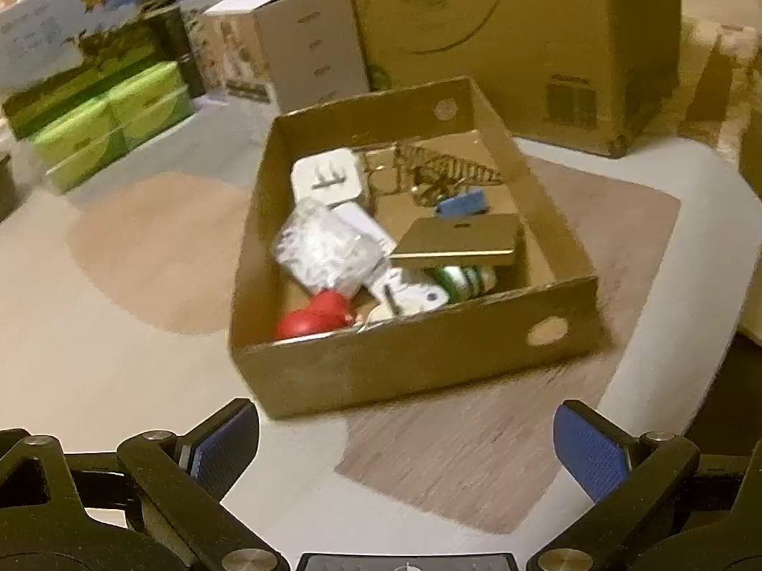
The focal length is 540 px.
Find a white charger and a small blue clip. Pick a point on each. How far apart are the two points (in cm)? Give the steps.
White charger: at (329, 180), depth: about 46.0 cm
Small blue clip: at (460, 203), depth: about 44.2 cm
Offset across the image: about 11.4 cm
Depth offset = 46.0 - 44.2 = 1.8 cm
Distance = sqrt(offset across the image^2 + depth offset^2) = sqrt(11.4^2 + 1.8^2) = 11.5 cm
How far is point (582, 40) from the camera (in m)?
0.432
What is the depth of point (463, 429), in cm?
29.9
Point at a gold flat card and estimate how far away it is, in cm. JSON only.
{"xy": [459, 241], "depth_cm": 38.5}
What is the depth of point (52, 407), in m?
0.359
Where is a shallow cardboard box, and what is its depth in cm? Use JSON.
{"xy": [409, 364], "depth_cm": 30.6}
